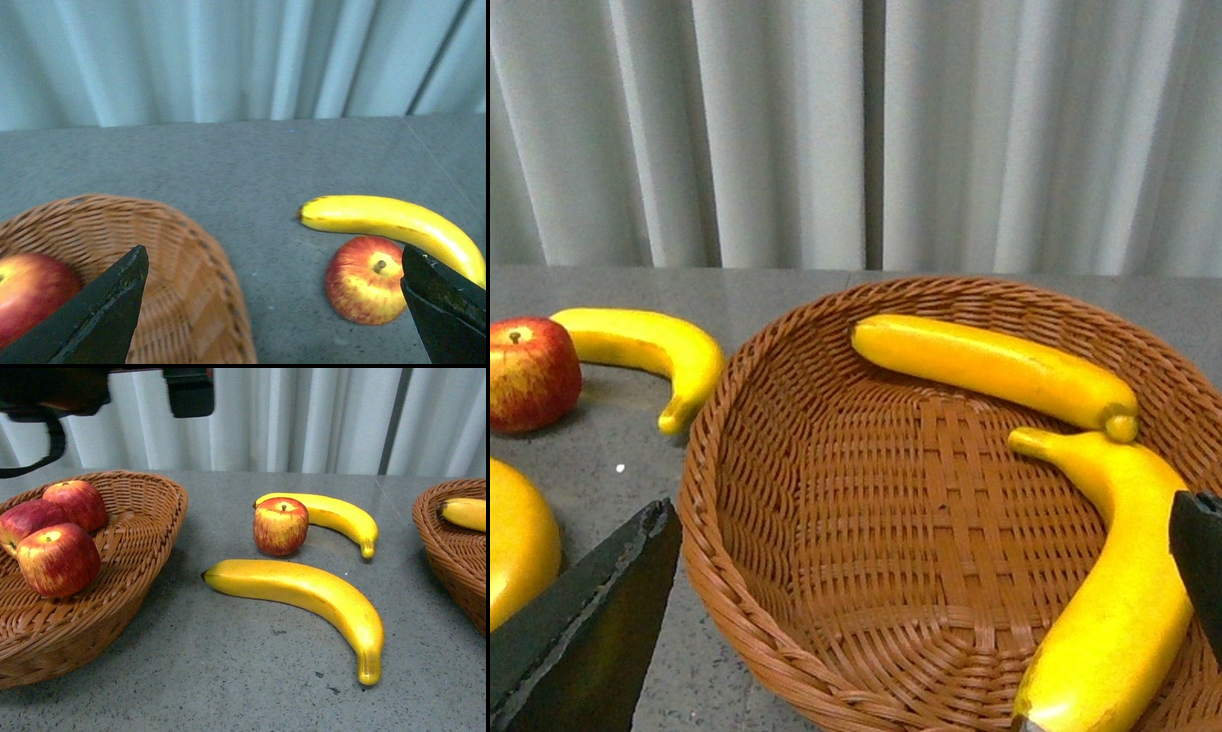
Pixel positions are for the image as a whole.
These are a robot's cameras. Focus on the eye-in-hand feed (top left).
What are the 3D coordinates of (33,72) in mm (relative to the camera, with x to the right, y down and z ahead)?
(-288, -157, 411)

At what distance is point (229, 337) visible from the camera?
19.9 cm

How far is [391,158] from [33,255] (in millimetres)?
432

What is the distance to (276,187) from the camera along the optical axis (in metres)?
0.382

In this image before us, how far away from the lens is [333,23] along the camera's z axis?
410 mm

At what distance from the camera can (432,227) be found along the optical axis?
304 mm

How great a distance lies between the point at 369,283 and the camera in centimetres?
23.4

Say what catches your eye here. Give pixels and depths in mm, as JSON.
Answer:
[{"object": "table apple", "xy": [369, 278], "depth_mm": 236}]

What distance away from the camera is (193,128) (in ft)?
1.519

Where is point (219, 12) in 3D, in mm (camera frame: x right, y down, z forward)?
(-28, -211, 365)

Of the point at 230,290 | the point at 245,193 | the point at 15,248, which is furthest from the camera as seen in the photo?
the point at 245,193

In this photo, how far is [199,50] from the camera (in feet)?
1.268

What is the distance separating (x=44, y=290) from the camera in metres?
0.209

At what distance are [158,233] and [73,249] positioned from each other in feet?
0.269

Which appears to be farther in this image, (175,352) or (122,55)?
(122,55)

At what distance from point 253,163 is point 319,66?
18.7cm

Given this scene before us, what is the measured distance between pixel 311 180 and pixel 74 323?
35.4 centimetres

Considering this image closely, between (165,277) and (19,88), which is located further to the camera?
(19,88)
